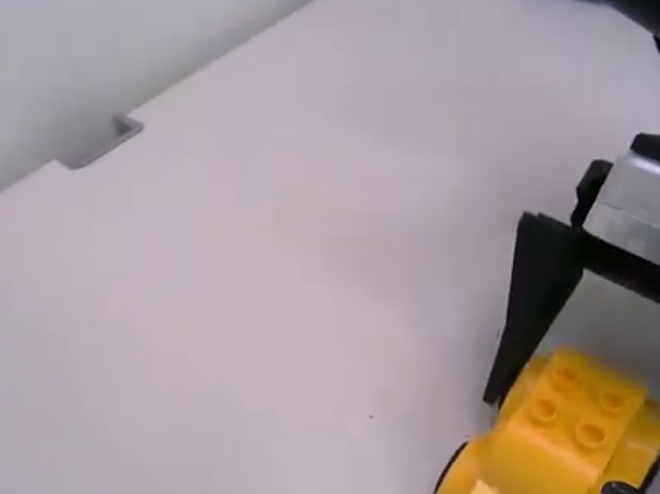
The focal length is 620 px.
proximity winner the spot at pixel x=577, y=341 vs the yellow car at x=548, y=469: the yellow car at x=548, y=469
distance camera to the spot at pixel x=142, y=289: 34.8 centimeters
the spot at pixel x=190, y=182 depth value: 41.5 centimeters
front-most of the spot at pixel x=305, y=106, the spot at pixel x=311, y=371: the spot at pixel x=311, y=371
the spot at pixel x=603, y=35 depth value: 48.8 centimeters
